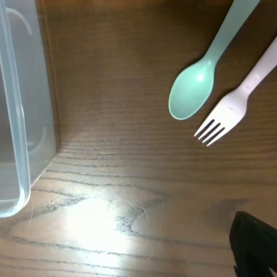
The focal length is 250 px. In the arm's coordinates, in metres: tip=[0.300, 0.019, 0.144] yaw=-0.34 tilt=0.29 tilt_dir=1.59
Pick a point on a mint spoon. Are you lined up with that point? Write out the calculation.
Mint spoon: pixel (195, 88)
Where the gripper would land: (125, 148)
Offset right in the picture ≈ 0.062 m
Offset up in the picture ≈ 0.058 m
Picture right, in the arm's axes = (cos(yaw), sin(yaw)) = (cos(-0.34), sin(-0.34)) = (0.943, -0.333)
Picture up, in the arm's axes = (-sin(yaw), cos(yaw)) = (0.333, 0.943)
Move = offset right × picture right + offset up × picture up = 0.062 × (0.943, -0.333) + 0.058 × (0.333, 0.943) = (0.078, 0.034) m
Goal = tip + move = (0.300, 0.019) + (0.078, 0.034) = (0.378, 0.053) m
Length of the move = √(0.078² + 0.034²) = 0.085 m
Lined up (within 0.02 m)? 0.085 ≥ 0.02, so no
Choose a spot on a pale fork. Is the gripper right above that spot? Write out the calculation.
Pale fork: pixel (248, 92)
Where the gripper would land: (125, 148)
Offset right in the picture ≈ 0.110 m
Offset up in the picture ≈ 0.055 m
Picture right, in the arm's axes = (cos(yaw), sin(yaw)) = (cos(-0.34), sin(-0.34)) = (0.943, -0.333)
Picture up, in the arm's axes = (-sin(yaw), cos(yaw)) = (0.333, 0.943)
Move = offset right × picture right + offset up × picture up = 0.110 × (0.943, -0.333) + 0.055 × (0.333, 0.943) = (0.122, 0.015) m
Goal = tip + move = (0.300, 0.019) + (0.122, 0.015) = (0.422, 0.034) m
Length of the move = √(0.122² + 0.015²) = 0.123 m
Lined up (within 0.02 m)? 0.123 ≥ 0.02, so no
